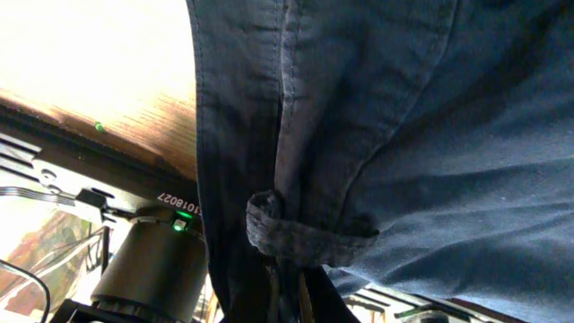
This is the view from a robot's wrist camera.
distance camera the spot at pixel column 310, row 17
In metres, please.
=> Depth: 0.109 m.
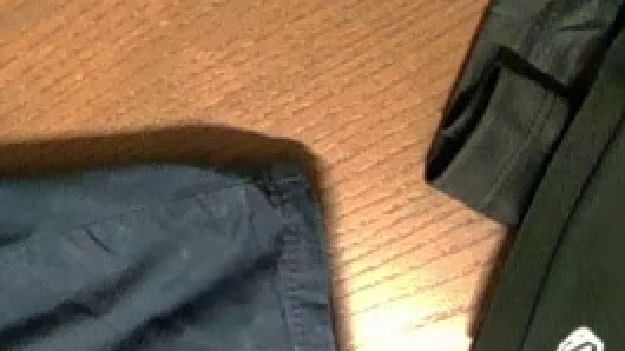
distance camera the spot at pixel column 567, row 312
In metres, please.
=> Depth: 0.241 m.
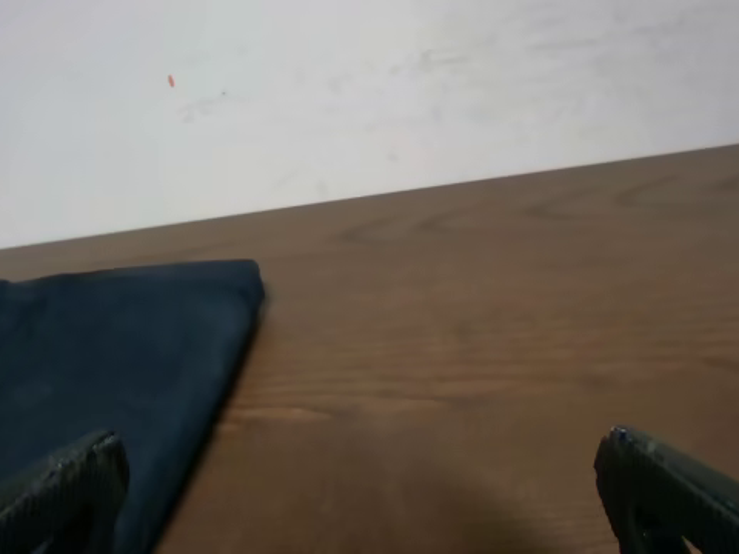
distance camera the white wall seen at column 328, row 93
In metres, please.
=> Depth: 0.540 m.
